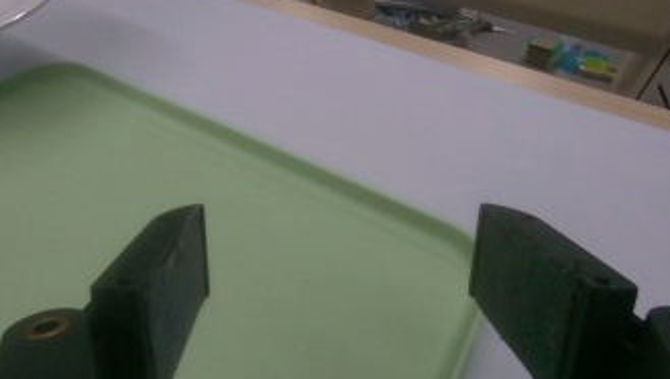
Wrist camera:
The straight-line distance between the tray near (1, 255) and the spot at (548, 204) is 34.4 cm.
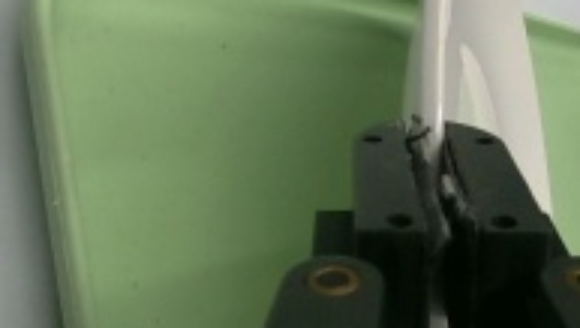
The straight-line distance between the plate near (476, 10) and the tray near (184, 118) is 11.3 cm.
